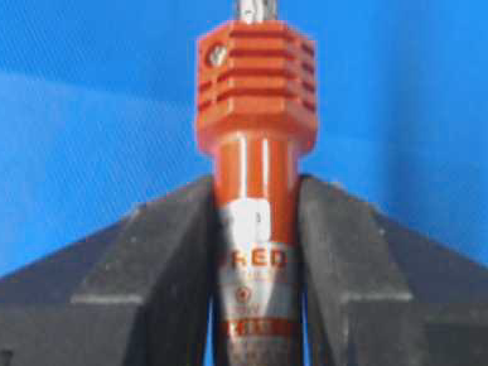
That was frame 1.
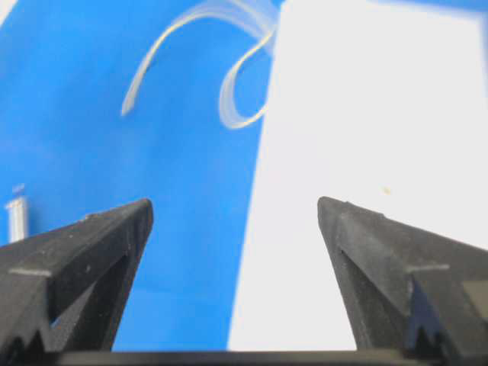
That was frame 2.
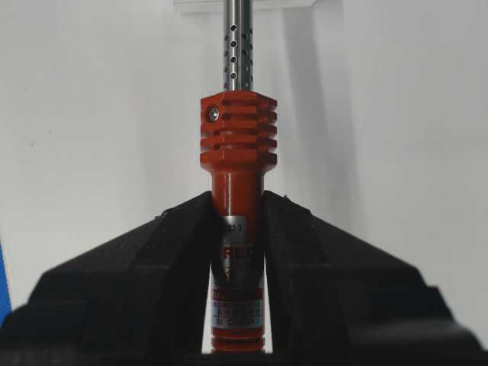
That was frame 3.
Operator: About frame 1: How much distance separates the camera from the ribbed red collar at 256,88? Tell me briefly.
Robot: 14.8 cm, roughly.
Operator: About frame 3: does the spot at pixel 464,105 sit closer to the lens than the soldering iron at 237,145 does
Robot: No.
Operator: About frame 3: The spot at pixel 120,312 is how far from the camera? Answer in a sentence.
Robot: That's 7.2 cm.
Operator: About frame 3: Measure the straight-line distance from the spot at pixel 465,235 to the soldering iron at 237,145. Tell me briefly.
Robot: Around 13.1 cm, point to point.
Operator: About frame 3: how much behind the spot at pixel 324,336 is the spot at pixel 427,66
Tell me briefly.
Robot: About 14.3 cm.
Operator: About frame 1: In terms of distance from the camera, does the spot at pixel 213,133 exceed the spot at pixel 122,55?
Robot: No.
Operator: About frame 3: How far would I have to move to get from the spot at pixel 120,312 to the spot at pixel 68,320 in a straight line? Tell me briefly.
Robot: Around 0.7 cm.
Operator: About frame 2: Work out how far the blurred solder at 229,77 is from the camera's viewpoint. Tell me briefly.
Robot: 49.1 cm from the camera.
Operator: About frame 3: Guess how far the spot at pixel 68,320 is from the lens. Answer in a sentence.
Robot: I'd say 7.0 cm.
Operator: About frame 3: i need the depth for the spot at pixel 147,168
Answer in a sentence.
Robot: Its depth is about 21.0 cm.
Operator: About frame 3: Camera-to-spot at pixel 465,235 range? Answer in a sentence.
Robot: That's 22.3 cm.
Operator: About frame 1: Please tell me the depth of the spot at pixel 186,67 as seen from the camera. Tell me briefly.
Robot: Around 23.1 cm.
